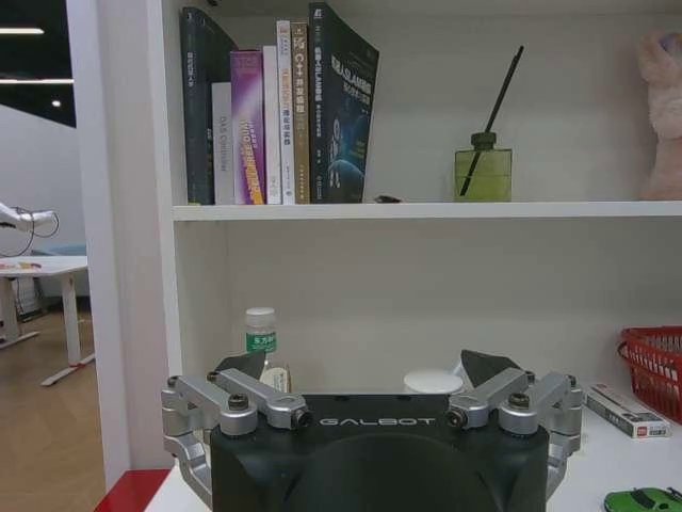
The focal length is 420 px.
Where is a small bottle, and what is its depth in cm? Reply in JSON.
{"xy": [488, 184], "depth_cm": 69.1}
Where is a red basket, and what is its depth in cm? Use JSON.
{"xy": [652, 351], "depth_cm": 67.5}
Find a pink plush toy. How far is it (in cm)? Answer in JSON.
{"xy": [659, 52], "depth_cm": 65.2}
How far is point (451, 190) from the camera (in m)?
0.756
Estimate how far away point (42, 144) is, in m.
4.519
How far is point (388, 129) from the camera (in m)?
0.740
